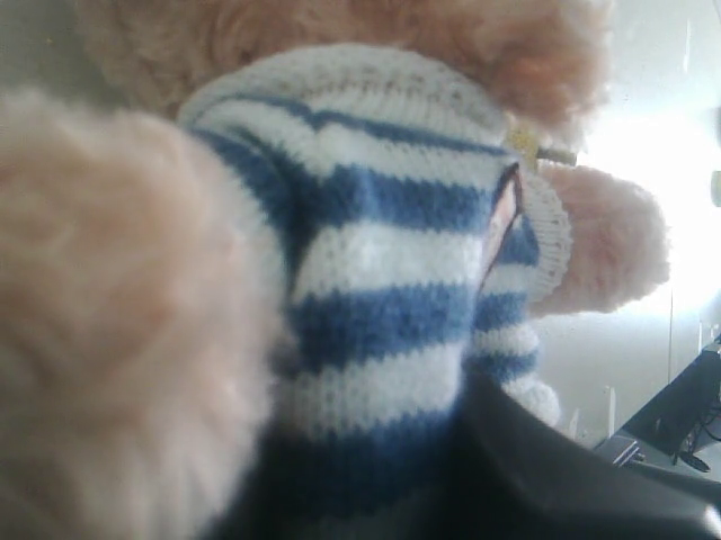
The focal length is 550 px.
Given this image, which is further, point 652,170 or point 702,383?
point 702,383

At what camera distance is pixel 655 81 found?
0.751 metres

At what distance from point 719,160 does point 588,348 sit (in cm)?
87.6

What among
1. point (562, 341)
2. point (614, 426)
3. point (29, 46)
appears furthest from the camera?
point (614, 426)

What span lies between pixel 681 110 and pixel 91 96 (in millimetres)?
937

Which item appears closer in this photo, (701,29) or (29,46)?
(29,46)

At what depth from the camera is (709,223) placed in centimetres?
109.1

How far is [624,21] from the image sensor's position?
2.097ft

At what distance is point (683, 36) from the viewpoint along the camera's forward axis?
35.18 inches

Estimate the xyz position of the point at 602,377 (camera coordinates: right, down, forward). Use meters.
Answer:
(0.253, 0.138, 0.581)

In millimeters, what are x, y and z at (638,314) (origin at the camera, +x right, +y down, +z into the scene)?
(346, 86, 691)

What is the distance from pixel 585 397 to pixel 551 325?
0.113m

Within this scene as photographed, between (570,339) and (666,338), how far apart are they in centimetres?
39.3

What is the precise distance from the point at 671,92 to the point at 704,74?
0.998 ft

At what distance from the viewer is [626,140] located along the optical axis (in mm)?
653

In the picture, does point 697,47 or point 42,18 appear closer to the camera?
point 42,18

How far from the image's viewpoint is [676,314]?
0.864 metres

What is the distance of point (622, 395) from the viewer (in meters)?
0.638

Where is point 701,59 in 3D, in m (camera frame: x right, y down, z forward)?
(0.625, -0.340, 1.020)

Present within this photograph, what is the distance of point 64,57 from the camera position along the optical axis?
0.167 meters

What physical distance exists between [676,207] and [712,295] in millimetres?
371

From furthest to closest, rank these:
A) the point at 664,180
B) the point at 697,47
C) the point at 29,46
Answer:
the point at 697,47 > the point at 664,180 > the point at 29,46

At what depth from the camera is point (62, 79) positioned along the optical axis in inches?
6.55
